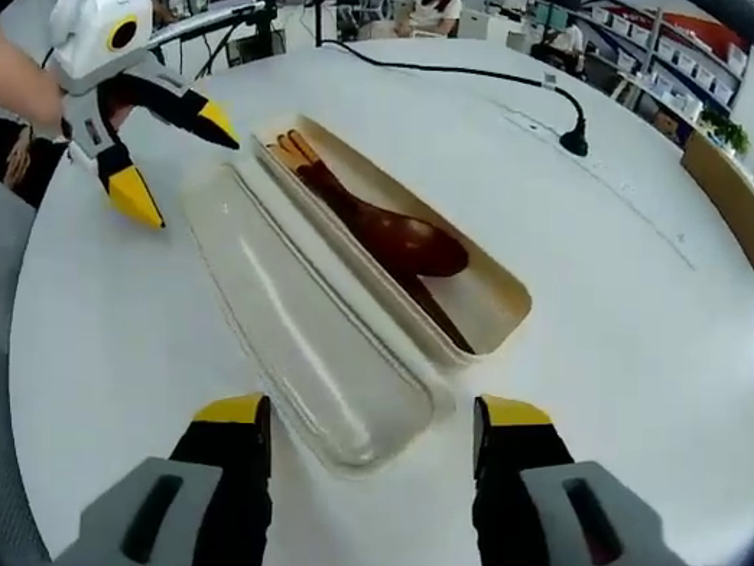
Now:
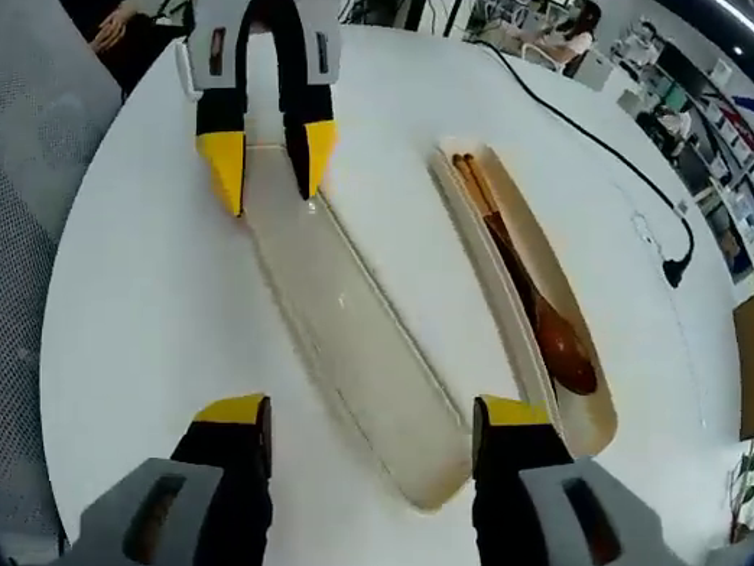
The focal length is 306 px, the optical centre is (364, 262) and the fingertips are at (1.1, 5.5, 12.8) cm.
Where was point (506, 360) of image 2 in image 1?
[364, 289]
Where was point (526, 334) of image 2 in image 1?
[363, 256]
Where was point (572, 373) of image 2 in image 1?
[432, 262]
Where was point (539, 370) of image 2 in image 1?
[389, 284]
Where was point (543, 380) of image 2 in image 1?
[398, 292]
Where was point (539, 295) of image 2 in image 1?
[370, 208]
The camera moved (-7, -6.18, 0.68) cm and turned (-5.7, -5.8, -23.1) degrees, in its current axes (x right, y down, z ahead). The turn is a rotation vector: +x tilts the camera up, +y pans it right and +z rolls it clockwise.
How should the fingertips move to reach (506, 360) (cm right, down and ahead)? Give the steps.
Match in image 1: (364, 289)
Lens distortion: too large to triangulate
Depth ≈ 15.6 cm
Right of the camera ≈ 8.1 cm
Down from the camera ≈ 5.6 cm
Offset = (right, down, depth) - fingertips = (8.1, 5.6, 15.6) - (1.1, 5.5, 12.8) = (7.0, 0.1, 2.8) cm
Between the fingers? no
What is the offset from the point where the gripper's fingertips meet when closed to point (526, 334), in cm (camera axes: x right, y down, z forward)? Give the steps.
Match in image 1: (363, 256)
Lens distortion: too large to triangulate
Depth ≈ 14.7 cm
Right of the camera ≈ 8.8 cm
Down from the camera ≈ 3.9 cm
Offset = (right, down, depth) - fingertips = (8.8, 3.9, 14.7) - (1.1, 5.5, 12.8) = (7.7, -1.6, 1.9) cm
Between the fingers? no
